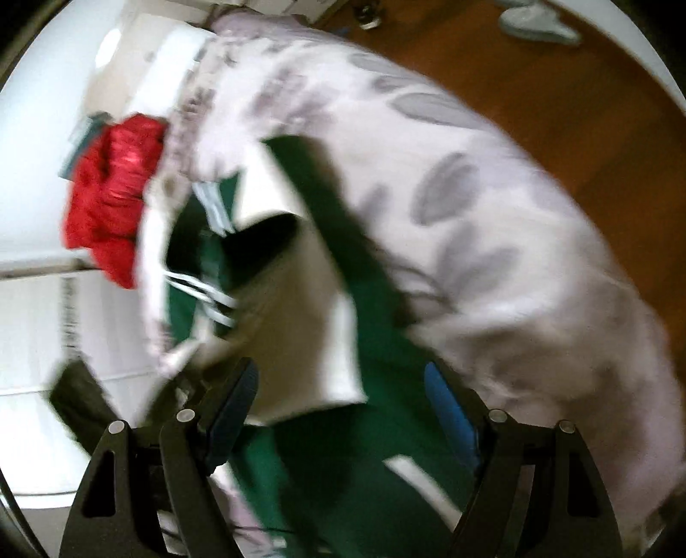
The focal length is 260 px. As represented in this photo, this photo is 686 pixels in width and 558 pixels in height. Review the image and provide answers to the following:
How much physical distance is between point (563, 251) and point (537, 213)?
3.1 cm

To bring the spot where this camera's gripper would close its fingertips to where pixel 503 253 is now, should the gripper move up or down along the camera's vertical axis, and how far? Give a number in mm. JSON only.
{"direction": "up", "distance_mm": 60}

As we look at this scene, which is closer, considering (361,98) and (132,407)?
(361,98)

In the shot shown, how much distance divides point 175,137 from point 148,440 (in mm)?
915

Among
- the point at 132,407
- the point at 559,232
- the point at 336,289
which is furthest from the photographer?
the point at 132,407

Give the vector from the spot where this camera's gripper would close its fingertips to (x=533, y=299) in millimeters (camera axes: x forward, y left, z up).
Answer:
(3, -120, 30)

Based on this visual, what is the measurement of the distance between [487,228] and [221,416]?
17.6 centimetres

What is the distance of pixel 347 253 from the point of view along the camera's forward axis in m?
0.213

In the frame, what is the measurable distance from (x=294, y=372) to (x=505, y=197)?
7.70 inches

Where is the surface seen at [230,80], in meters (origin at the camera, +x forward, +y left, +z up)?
(0.413, 0.245, 0.468)

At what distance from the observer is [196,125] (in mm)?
514

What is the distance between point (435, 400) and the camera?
0.099 meters

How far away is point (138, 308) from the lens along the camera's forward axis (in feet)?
4.851

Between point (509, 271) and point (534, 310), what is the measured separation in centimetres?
3.1

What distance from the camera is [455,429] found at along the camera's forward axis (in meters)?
0.078

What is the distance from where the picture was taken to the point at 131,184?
67.2 cm

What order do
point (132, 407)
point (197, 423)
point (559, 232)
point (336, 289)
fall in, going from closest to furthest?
1. point (197, 423)
2. point (559, 232)
3. point (336, 289)
4. point (132, 407)

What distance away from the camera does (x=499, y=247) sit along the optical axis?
0.145 m

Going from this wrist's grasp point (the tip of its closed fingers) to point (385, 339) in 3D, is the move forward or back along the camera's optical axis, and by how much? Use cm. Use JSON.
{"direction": "forward", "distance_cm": 5.4}

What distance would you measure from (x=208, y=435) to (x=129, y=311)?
1983 millimetres

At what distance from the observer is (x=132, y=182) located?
0.669 metres

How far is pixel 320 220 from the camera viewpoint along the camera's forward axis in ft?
0.737

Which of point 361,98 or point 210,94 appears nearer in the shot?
point 361,98

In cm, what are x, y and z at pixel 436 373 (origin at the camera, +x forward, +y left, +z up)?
(10.1, -4.0, -3.5)

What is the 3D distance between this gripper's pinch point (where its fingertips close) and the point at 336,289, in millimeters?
80

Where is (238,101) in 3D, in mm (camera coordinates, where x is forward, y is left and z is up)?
(389, 199, 367)

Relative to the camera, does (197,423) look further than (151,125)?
No
